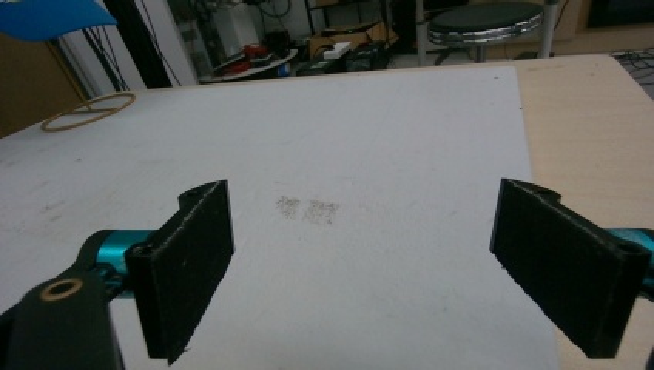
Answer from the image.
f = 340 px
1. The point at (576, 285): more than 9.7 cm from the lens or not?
No
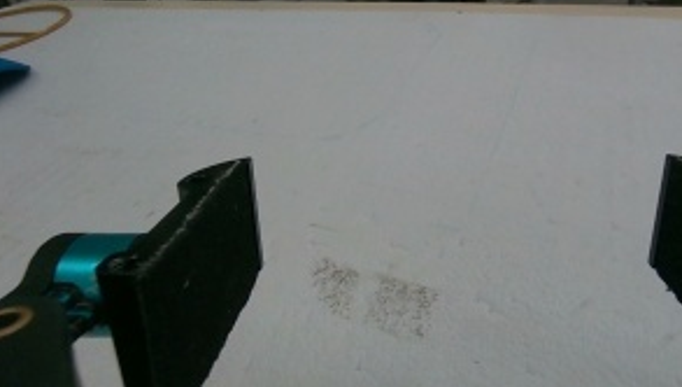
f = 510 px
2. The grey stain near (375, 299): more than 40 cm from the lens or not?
No
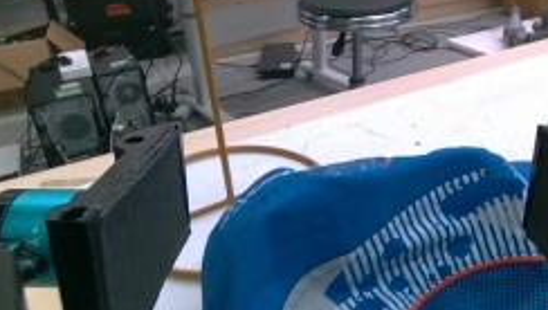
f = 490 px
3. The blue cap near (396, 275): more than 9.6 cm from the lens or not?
Yes
